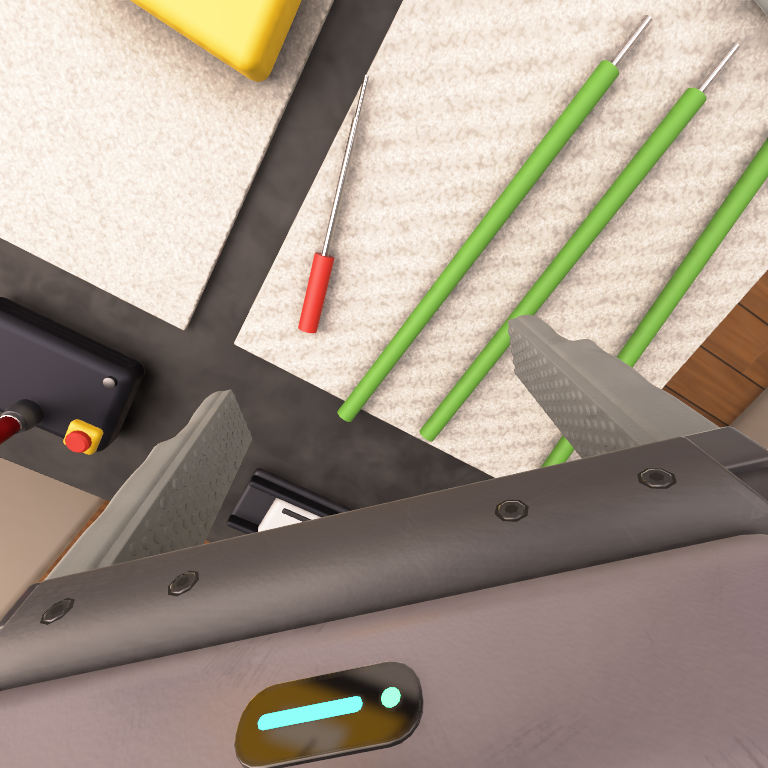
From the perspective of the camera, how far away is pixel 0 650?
67 millimetres

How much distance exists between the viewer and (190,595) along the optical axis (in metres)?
0.068

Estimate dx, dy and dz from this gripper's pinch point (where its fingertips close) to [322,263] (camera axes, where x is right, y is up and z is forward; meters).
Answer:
(-0.044, 0.093, 0.174)

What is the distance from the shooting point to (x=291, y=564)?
0.224 feet

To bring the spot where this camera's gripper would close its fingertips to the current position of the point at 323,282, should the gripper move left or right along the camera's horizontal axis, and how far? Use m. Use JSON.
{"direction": "left", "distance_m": 0.044}

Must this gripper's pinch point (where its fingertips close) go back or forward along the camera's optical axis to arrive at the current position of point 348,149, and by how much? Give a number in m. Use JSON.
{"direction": "forward", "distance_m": 0.148}

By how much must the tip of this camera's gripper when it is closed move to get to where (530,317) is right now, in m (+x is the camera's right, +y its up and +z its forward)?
(0.058, 0.024, -0.015)

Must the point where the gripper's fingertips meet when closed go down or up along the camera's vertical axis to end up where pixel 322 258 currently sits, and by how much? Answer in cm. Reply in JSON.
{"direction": "up", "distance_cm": 9.6}

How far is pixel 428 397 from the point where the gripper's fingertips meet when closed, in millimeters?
245

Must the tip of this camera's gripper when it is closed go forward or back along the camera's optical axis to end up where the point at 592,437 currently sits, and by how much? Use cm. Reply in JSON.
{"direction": "back", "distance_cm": 7.2}

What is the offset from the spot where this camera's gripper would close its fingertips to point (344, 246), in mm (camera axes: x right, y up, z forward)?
(-28, 109, 185)

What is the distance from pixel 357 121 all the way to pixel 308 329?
15.6 centimetres

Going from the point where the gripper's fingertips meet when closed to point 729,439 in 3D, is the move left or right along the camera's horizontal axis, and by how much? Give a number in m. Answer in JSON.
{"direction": "right", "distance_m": 0.066}

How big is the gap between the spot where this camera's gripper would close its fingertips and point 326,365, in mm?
230

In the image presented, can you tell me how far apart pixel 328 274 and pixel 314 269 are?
0.012m

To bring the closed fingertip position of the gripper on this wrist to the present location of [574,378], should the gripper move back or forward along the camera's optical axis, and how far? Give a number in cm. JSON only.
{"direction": "back", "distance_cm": 6.4}

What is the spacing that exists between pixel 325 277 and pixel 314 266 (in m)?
0.012

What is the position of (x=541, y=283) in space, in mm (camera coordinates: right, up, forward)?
(127, 81, 375)

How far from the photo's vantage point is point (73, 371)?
37.5 cm

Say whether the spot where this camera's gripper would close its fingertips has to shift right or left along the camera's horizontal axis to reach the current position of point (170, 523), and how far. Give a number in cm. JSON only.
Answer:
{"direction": "left", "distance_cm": 5.3}
